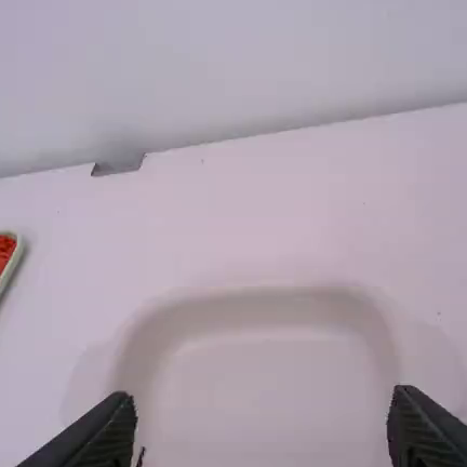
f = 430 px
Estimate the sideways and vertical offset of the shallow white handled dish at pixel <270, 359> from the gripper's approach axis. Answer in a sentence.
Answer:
Go 0.6 centimeters to the right and 12.5 centimeters down.
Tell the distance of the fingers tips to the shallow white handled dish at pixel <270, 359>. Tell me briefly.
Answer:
21.2 centimeters away.
